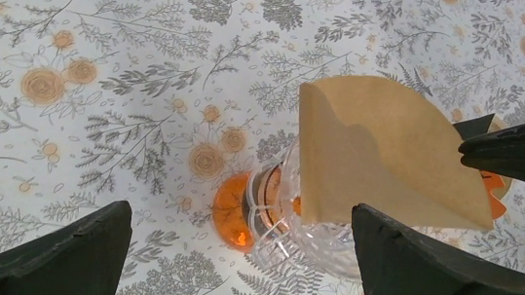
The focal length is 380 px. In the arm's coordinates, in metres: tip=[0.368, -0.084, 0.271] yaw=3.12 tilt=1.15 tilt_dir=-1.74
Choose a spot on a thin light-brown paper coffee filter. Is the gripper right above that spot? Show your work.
Thin light-brown paper coffee filter: pixel (380, 147)
Where the gripper would land: (160, 242)
Offset right in the image: about 0.080 m
Offset up in the image: about 0.039 m
Image right, in the arm's axes = (cos(yaw), sin(yaw)) = (cos(3.12), sin(3.12)) = (-1.000, 0.022)
Image up, in the arm's axes = (-sin(yaw), cos(yaw)) = (-0.022, -1.000)
Move = offset right * image right + offset up * image up = 0.080 * (-1.000, 0.022) + 0.039 * (-0.022, -1.000) = (-0.081, -0.037) m
Target = tip + move = (0.368, -0.084) + (-0.081, -0.037) = (0.287, -0.121) m
Distance to move = sqrt((-0.081)^2 + (-0.037)^2) = 0.089 m
Lined up (within 0.02 m)? 0.089 >= 0.02, so no
